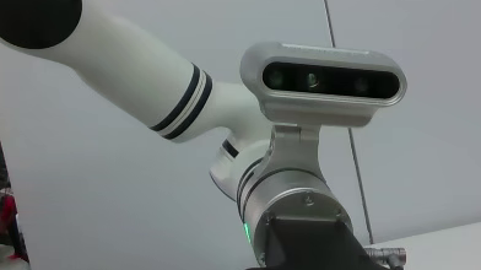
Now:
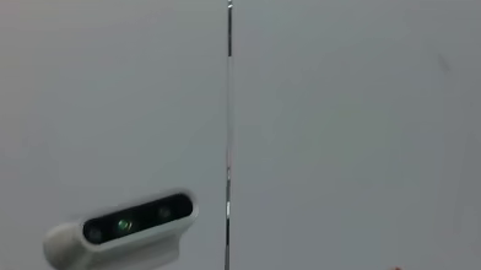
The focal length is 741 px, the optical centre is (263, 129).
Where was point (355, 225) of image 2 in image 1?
[458, 19]
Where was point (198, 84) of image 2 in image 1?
out of view
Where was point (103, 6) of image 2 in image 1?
out of view
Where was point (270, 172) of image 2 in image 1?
out of view
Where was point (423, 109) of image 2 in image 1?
out of view
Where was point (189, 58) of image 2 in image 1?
out of view
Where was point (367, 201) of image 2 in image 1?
out of view
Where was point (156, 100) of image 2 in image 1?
out of view
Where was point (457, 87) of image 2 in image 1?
out of view
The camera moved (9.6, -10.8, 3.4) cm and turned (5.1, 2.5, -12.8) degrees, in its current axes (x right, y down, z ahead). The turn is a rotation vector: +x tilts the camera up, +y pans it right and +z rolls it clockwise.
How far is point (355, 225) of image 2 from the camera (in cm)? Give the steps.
In image 1: (458, 19)
Lens distortion: small
Without the rotation = (458, 19) rotated by (-5.1, -2.5, 12.8) degrees = (435, 127)
Disparity in y = 127 − 225 = -98 px
Pixels from centre = 127 − 129 = -2 px
Depth = (focal length × move down − pixels from centre × move ahead) / disparity = (741 × (-10.8) − (-2) × 3.4) / (-98) = (-8002.8 − (-6.8)) / (-98) = -7996 / (-98) = 81.6 cm
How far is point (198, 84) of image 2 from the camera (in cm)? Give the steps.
In image 1: out of view, so can't triangulate
Depth by eye ≈ 81.4 cm
